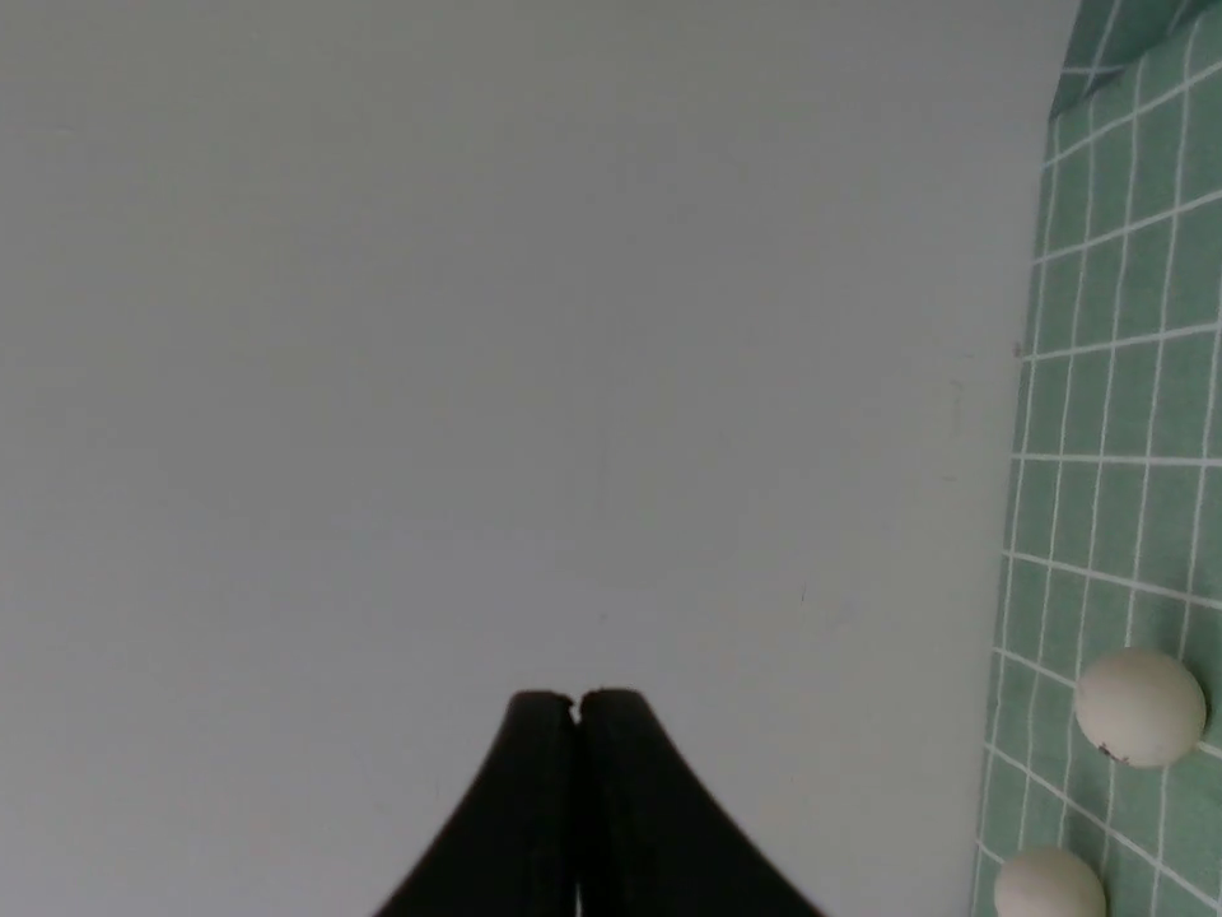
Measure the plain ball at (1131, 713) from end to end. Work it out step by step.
Physical span ≈ 3.9 cm
Opposite edges: (1088, 739), (1192, 677)
Span in pixels = √((1192 - 1088)² + (739 - 677)²) = 121 px
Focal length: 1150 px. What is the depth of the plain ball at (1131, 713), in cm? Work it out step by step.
Depth = focal length × physical span / span in pixels = 1150 × 3.9 / 121 = 37.1 cm
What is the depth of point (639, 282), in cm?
57.2
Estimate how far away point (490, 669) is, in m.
0.575
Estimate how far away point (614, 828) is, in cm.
8.9
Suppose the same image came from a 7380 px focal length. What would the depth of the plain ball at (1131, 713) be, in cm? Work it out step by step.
Depth = focal length × physical span / span in pixels = 7380 × 3.9 / 121 = 237.9 cm
